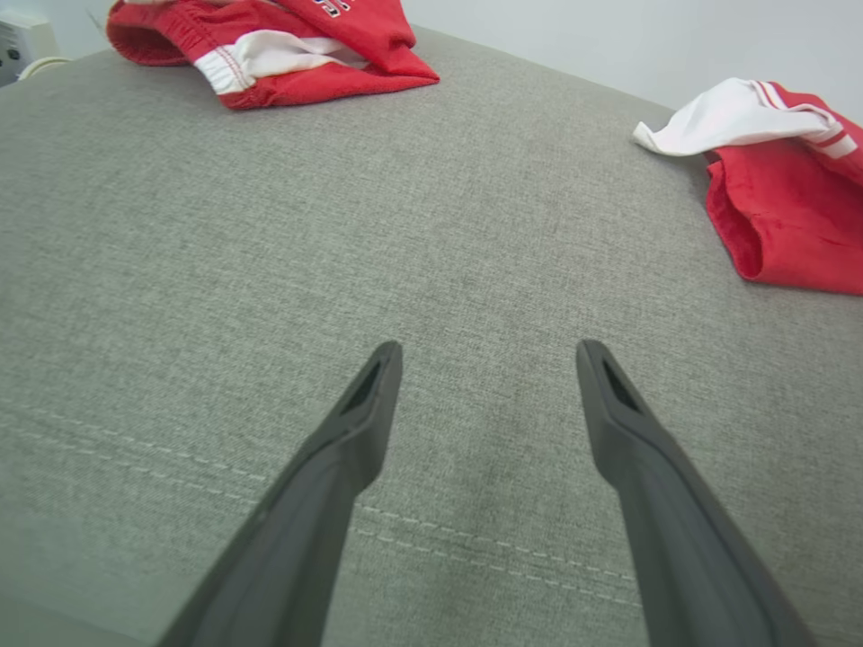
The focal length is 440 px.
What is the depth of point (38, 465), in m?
0.136
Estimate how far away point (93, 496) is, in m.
0.138
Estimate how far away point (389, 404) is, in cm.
9.2
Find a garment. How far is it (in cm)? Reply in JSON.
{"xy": [282, 52], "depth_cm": 22.3}
